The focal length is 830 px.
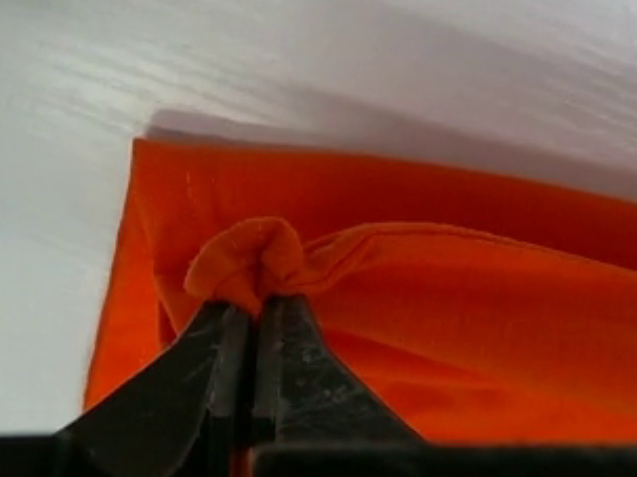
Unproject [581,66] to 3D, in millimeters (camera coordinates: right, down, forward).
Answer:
(58, -38, 183)

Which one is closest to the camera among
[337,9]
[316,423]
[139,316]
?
[316,423]

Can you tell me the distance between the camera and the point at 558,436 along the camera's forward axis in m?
0.208

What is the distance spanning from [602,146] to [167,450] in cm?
14.6

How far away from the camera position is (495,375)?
0.625 feet

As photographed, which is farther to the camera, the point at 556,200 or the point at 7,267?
the point at 7,267

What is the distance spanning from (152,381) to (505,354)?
111 millimetres

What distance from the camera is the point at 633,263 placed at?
7.77 inches

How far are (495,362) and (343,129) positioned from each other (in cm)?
6.4

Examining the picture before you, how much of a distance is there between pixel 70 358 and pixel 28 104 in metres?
0.076

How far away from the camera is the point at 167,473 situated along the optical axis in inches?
2.50

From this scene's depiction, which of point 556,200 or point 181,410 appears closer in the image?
point 181,410

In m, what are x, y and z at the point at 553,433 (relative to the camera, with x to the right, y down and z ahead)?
(0.058, 0.048, 0.208)

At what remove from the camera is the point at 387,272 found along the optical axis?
0.602 feet

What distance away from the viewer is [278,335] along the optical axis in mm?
112

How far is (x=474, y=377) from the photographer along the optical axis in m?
0.199

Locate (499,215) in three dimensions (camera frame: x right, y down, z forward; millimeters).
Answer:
(43, -6, 197)

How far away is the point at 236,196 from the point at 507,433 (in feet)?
0.295

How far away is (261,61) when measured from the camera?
7.47 inches

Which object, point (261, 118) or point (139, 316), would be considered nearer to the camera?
point (261, 118)

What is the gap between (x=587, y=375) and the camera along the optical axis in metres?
0.189

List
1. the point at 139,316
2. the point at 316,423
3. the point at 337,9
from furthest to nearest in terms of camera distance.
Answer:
the point at 139,316, the point at 337,9, the point at 316,423

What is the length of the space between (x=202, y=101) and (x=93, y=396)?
0.321 feet
